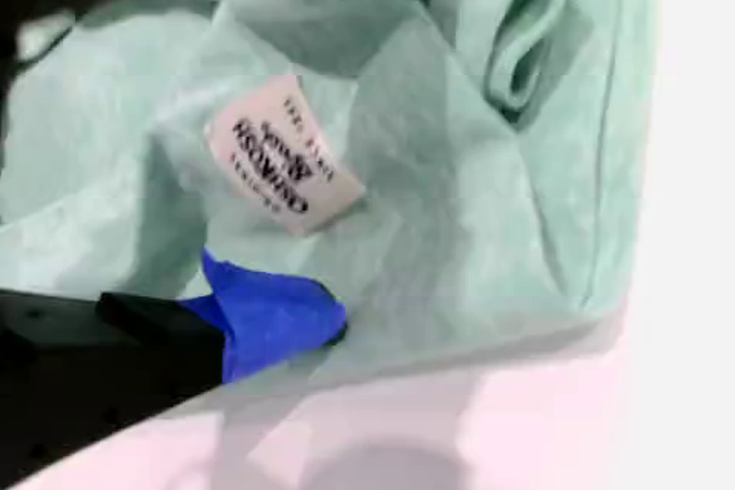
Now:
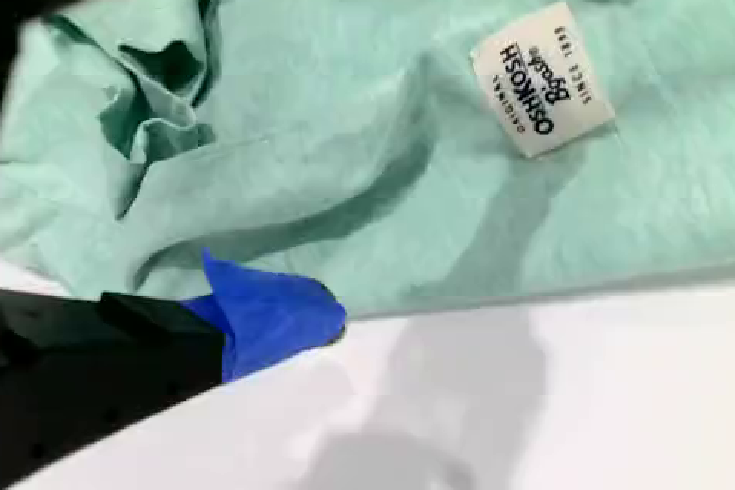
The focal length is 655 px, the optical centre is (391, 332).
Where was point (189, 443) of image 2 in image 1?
out of view
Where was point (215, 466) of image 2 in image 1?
out of view
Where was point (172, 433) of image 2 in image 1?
out of view
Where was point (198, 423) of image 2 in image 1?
out of view
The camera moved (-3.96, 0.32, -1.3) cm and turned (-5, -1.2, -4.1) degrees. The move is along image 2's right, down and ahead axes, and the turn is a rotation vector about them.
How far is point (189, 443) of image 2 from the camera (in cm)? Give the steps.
In image 1: out of view, so can't triangulate
Depth by eye ≈ 21.0 cm
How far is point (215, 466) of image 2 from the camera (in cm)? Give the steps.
In image 1: out of view, so can't triangulate
Depth by eye ≈ 20.2 cm
